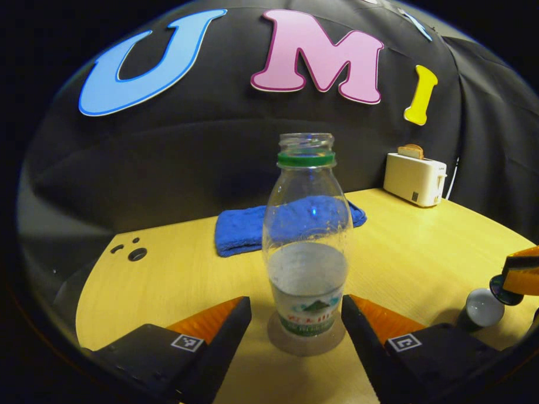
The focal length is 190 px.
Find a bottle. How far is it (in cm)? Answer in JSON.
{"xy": [309, 216], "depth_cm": 10.1}
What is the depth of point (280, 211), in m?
0.10
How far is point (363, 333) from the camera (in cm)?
8.3
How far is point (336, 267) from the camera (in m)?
0.11
